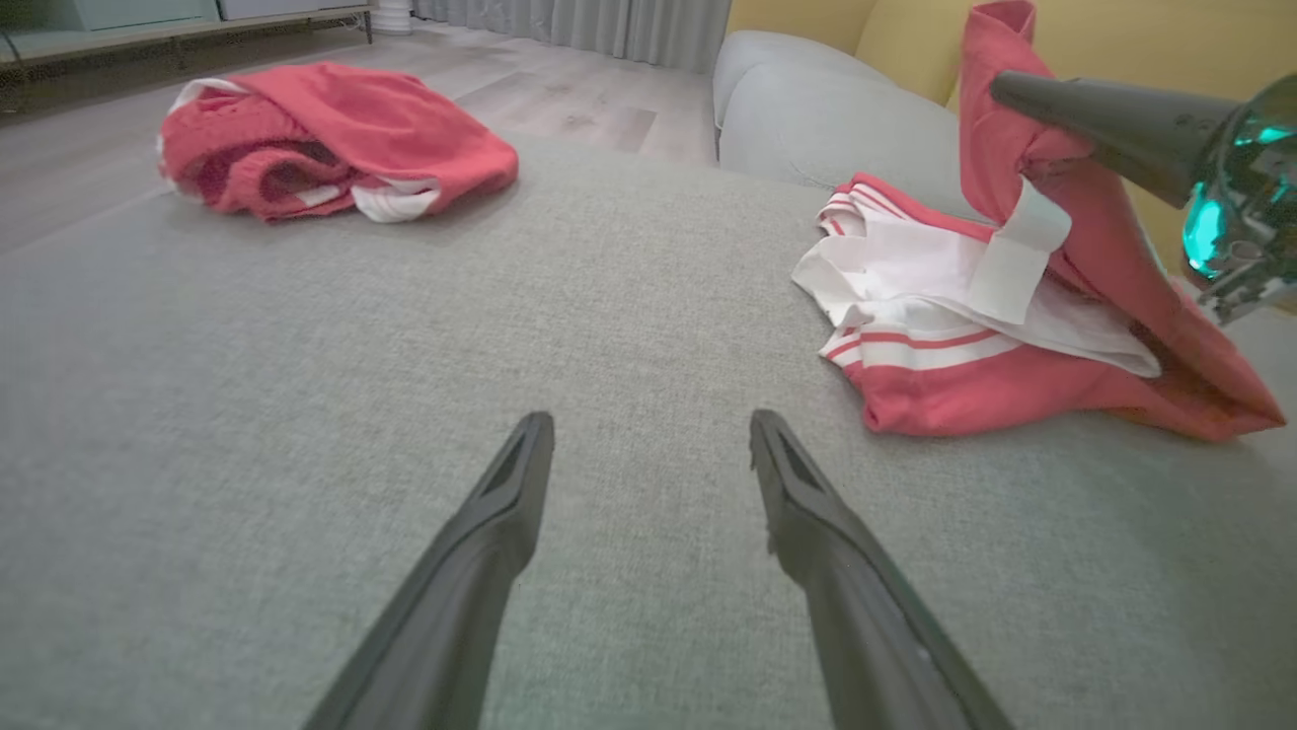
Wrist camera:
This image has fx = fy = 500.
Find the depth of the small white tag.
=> 195 mm
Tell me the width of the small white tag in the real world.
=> 23 mm
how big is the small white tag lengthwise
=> 48 mm
